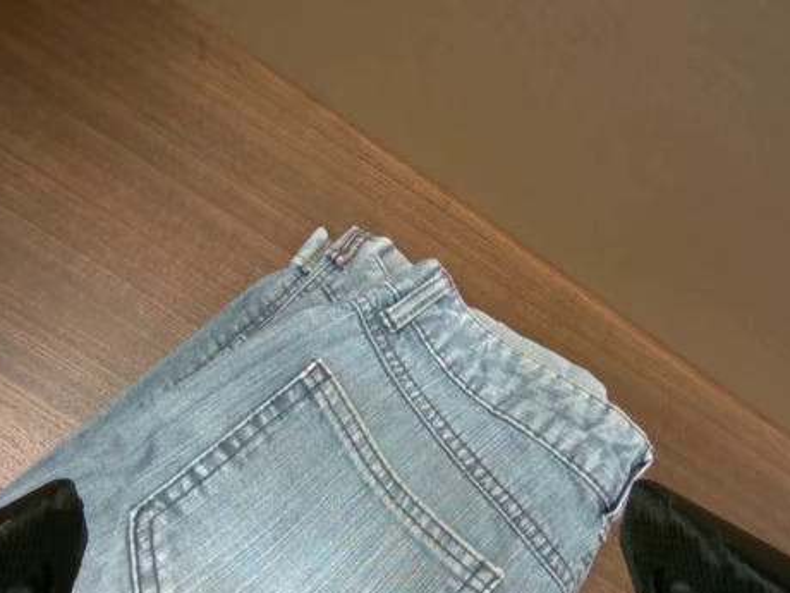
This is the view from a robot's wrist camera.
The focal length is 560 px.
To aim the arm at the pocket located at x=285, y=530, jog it 0.031 meters left and 0.122 meters down.
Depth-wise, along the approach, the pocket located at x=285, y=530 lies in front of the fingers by 0.106 meters.
